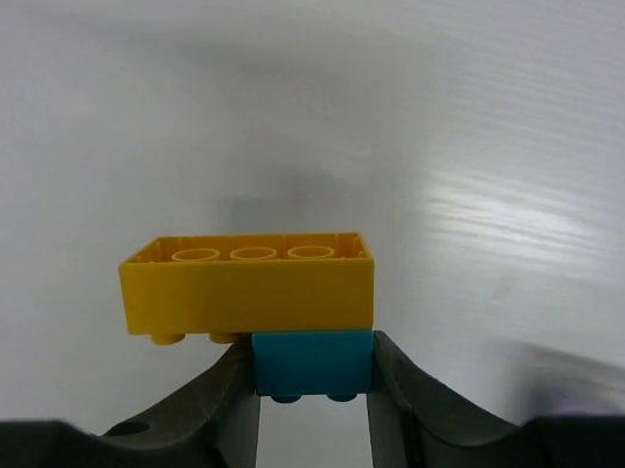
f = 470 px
> Give the true size of the yellow lego at (222,287) along its longest axis. Give it in centimeters.
6.4 centimetres
